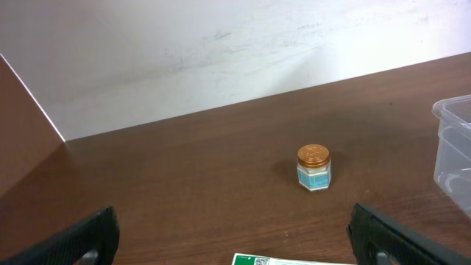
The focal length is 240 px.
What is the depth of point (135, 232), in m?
0.330
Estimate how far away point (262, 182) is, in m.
0.358
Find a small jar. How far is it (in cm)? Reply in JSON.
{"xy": [314, 176], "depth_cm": 30.3}
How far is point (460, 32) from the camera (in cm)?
55.0
